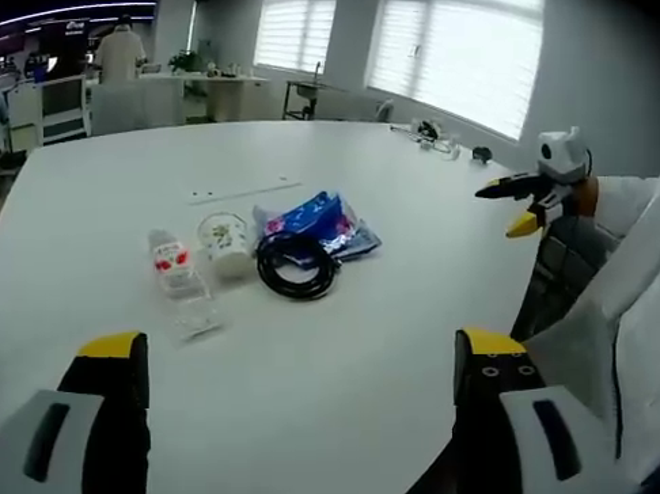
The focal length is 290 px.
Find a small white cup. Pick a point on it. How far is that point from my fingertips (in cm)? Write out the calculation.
Where the fingertips would meet: at (295, 320), depth ~ 12.4 cm
Small white cup: at (222, 232), depth ~ 38.7 cm
Ahead = object depth - fingertip depth = 38.7 - 12.4 = 26.3 cm
Right of the fingertips ~ -10.7 cm
Down from the fingertips ~ -1.9 cm
Total distance = sqrt(ahead**2 + right**2 + down**2) = sqrt(26.3**2 + (-10.7)**2 + (-1.9)**2) = 28.5 cm
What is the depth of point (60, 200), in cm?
46.0
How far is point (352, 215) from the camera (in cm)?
48.2
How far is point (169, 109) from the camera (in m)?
1.159
